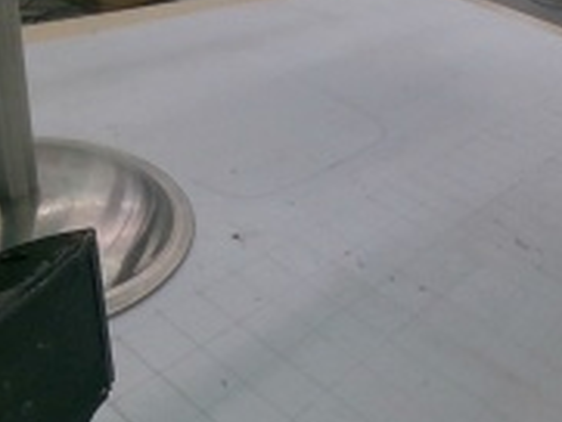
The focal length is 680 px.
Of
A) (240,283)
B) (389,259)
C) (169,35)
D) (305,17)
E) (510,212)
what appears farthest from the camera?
(305,17)

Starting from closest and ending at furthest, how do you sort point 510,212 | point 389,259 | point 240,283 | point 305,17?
point 240,283
point 389,259
point 510,212
point 305,17

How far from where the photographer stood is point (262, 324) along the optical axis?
0.904 feet

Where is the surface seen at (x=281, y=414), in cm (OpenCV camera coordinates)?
(0.1, 7.2, 23.8)

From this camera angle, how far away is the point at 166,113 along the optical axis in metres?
0.42

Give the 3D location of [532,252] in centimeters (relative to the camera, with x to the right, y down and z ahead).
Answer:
(13.2, 2.2, 34.0)

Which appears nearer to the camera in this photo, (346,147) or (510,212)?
(510,212)

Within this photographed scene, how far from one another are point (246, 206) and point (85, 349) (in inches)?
10.32

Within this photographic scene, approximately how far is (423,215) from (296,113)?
0.13 meters

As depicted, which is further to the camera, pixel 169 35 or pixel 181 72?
pixel 169 35

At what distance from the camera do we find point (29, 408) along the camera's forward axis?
75 millimetres

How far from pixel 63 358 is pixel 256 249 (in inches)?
9.32

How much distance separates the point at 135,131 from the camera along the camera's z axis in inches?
15.84

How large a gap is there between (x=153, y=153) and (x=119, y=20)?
22.1 cm

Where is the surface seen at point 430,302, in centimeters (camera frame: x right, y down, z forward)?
(6.7, 4.1, 29.7)

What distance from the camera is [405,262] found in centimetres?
32.1

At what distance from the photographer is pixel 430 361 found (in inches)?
10.47

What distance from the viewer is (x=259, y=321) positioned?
277 mm

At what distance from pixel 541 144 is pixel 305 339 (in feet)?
0.90

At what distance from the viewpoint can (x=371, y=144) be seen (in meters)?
0.42

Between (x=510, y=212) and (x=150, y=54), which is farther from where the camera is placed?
(x=150, y=54)

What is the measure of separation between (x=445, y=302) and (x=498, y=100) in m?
0.27

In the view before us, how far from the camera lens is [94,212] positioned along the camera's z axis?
0.31 m
